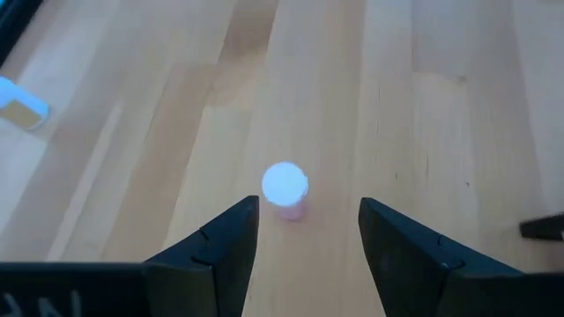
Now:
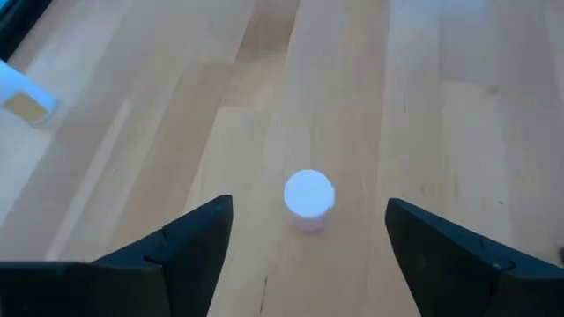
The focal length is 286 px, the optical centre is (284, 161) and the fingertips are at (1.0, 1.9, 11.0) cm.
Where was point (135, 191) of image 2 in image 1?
[130, 189]
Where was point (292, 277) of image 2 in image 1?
[275, 264]
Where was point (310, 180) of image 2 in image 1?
[285, 172]
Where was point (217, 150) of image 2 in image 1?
[203, 147]
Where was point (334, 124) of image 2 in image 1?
[311, 118]
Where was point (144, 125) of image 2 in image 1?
[134, 127]
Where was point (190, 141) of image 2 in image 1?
[179, 140]
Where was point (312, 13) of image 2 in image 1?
[290, 12]
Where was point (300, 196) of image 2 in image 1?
[277, 187]
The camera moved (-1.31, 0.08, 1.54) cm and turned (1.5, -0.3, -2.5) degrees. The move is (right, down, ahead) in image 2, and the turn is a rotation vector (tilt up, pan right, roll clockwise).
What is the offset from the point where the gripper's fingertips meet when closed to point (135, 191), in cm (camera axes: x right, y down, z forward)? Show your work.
Match in image 1: (130, 189)
Lens distortion: small
Corrected for the turn = (130, 189) rotated by (-1.5, 0.3, 2.5) degrees = (130, 190)
Disparity in x = 130 − 135 = -5 px, too small to triangulate
Estimated depth ≈ 22.8 cm
Right of the camera = (x − centre x) × depth / focal length = (135 − 284) × 22.8 / 286 = -11.9 cm
Down from the camera = (y − centre y) × depth / focal length = (191 − 161) × 22.8 / 286 = 2.4 cm
Offset = (right, down, depth) − fingertips = (-11.9, 2.4, 22.8) − (1.0, 1.9, 11.0) = (-12.9, 0.5, 11.8) cm
Between the fingers? no
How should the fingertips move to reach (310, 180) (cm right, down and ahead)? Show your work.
Match in image 1: (285, 172)
Lens distortion: small
Corrected for the turn = (285, 172) rotated by (-1.5, 0.3, 2.5) degrees = (286, 180)
Disparity in x = 286 − 310 = -24 px
Pixels from centre = 286 − 284 = 2 px
Depth = (focal length × move right − pixels from centre × move ahead) / disparity = (286 × (-1.31) − 2 × 1.54) / (-24) = (-374.66 − 3.08) / (-24) = -377.74 / (-24) = 15.7 cm
Right of the camera = (x − centre x) × depth / focal length = (310 − 284) × 15.7 / 286 = 1.4 cm
Down from the camera = (y − centre y) × depth / focal length = (180 − 161) × 15.7 / 286 = 1.0 cm
Offset = (right, down, depth) − fingertips = (1.4, 1.0, 15.7) − (1.0, 1.9, 11.0) = (0.4, -0.9, 4.7) cm
Between the fingers? no
